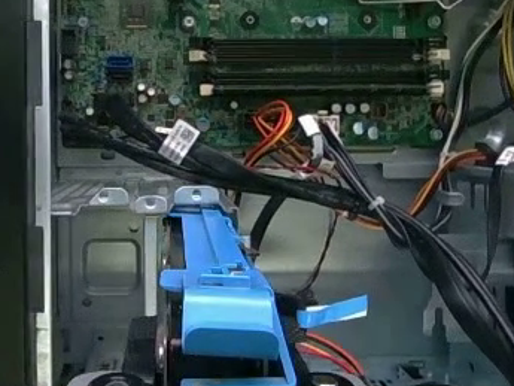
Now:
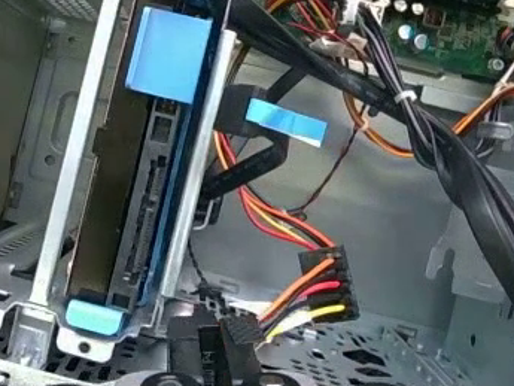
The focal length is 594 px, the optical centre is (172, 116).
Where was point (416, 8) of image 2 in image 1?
[363, 107]
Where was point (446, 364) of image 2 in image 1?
out of view
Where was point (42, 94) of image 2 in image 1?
[65, 248]
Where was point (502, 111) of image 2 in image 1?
[451, 176]
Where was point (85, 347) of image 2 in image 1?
out of view
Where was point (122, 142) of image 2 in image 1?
hidden
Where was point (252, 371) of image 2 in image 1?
on the gripper
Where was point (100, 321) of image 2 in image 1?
out of view
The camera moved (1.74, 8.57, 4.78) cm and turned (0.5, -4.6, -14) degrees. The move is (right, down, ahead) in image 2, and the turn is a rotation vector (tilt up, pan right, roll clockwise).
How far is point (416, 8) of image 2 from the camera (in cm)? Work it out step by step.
Same point in image 1: (363, 107)
Lens distortion: small
Without the rotation = (363, 107) rotated by (-0.5, 4.6, 14) degrees = (412, 166)
Parallax in y = 166 - 8 = 158 px
Pixels from centre = 166 - 116 = 50 px
Depth = (focal length * move down - pixels from centre * move ahead) / parallax = (594 * 8.57 - 50 * 4.78) / 158 = (5090.58 - 239) / 158 = 4851.58 / 158 = 30.7 cm
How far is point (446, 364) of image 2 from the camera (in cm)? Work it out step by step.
Same point in image 1: out of view, so can't triangulate
Estimated depth ≈ 29.9 cm
